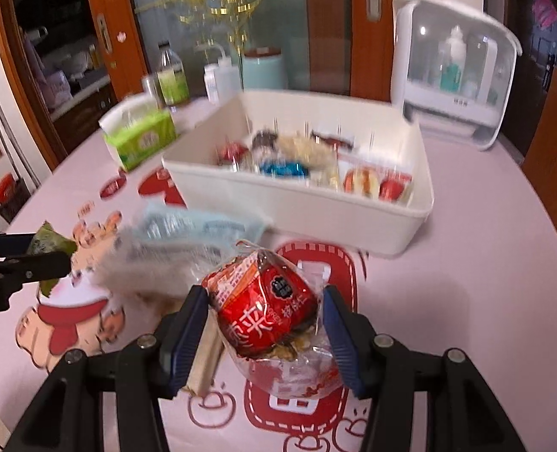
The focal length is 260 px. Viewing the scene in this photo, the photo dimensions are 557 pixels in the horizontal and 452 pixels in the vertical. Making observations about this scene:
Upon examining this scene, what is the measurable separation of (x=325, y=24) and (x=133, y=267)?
67.2 cm

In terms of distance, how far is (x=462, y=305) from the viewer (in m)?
0.235

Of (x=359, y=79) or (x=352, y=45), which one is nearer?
(x=352, y=45)

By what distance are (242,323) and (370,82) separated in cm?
68.5

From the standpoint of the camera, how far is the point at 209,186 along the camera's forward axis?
292 millimetres

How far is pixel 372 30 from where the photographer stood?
47.1 centimetres

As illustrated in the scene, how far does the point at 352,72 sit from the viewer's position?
1.890 ft

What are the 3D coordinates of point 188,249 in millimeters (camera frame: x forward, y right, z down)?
(232, -84, 22)

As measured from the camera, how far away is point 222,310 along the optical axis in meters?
0.107

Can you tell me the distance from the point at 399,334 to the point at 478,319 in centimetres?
10.9

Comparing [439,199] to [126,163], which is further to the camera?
[126,163]

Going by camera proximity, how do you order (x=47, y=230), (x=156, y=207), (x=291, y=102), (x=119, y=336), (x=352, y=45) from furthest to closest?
(x=352, y=45) > (x=291, y=102) > (x=156, y=207) > (x=119, y=336) > (x=47, y=230)

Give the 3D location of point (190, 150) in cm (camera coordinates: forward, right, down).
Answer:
(34.6, -12.4, -10.8)

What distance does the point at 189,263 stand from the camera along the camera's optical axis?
218mm

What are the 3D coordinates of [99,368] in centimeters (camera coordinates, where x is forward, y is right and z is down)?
(6.0, -5.7, 4.7)

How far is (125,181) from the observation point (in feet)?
1.391

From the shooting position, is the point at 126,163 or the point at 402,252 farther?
the point at 126,163

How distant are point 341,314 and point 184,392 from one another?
7.76 inches

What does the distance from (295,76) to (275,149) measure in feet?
1.168

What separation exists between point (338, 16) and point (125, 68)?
0.667 m

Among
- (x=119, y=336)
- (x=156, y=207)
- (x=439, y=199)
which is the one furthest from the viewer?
(x=439, y=199)

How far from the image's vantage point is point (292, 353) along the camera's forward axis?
10.8 cm

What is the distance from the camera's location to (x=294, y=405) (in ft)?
0.625
